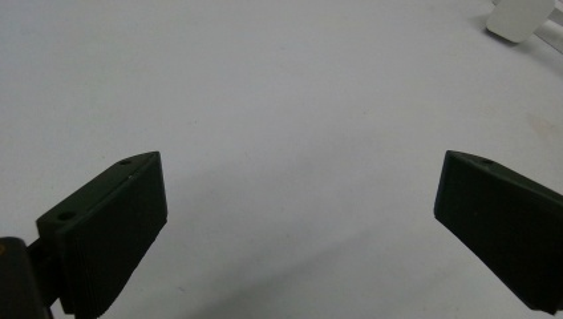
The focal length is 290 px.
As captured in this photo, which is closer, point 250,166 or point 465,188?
point 465,188

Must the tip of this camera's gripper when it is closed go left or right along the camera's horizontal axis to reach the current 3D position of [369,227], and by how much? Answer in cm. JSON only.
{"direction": "right", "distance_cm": 3.4}

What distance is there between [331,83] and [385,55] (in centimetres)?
5.9

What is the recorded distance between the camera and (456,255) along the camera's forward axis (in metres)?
0.141

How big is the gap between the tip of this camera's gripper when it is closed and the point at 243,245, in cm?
4.5

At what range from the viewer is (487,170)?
0.077 meters

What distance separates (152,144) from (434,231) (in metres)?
0.155

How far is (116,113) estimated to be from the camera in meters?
0.163

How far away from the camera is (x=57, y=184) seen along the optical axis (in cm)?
13.7

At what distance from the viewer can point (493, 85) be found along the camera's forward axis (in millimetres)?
217

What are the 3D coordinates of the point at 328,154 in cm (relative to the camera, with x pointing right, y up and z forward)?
(2.7, 0.3, 16.4)

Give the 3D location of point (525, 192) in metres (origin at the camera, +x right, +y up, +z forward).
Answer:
(0.058, -0.008, 0.068)

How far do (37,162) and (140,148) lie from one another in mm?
47

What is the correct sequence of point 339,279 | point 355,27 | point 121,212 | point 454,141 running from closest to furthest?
1. point 121,212
2. point 339,279
3. point 454,141
4. point 355,27

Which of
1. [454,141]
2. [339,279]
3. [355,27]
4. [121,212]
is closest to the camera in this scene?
[121,212]

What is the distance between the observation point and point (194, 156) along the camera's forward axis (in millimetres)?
154

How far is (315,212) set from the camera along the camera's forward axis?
0.145 m

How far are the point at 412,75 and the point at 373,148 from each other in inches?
3.19

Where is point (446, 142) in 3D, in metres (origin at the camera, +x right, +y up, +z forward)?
(0.104, 0.011, 0.180)

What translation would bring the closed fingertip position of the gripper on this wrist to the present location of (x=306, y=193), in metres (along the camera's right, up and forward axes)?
(0.003, -0.010, 0.036)

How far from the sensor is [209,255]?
0.128 metres

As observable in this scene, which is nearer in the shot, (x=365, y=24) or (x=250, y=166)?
(x=250, y=166)

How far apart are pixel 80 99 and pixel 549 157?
29.1 centimetres

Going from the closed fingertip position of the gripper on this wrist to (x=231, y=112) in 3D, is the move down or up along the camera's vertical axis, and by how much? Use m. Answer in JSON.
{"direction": "up", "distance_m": 0.036}

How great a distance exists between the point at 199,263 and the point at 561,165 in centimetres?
22.3

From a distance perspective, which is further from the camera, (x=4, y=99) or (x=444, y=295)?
(x=4, y=99)

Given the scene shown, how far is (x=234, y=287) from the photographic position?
0.122m
